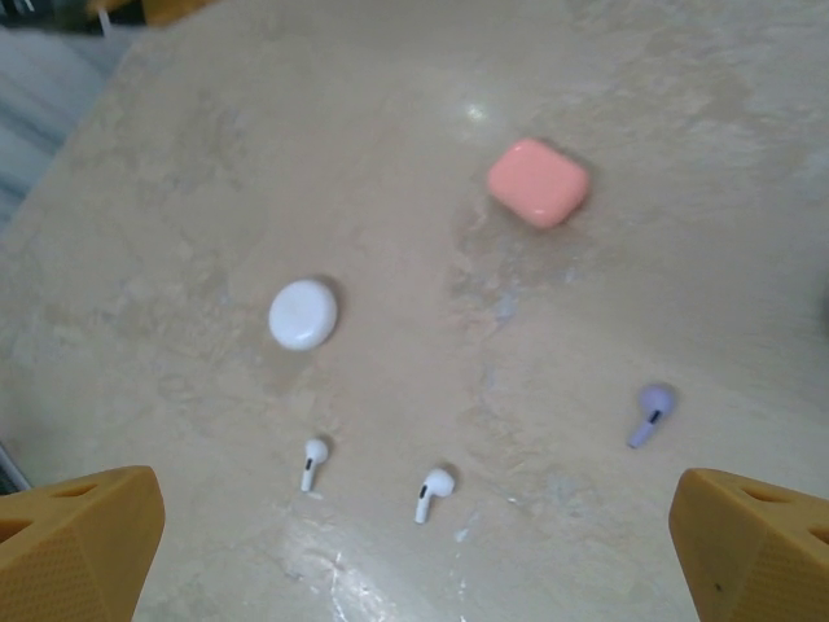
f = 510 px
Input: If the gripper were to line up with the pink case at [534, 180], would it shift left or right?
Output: Right
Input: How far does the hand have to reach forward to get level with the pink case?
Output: 244 millimetres
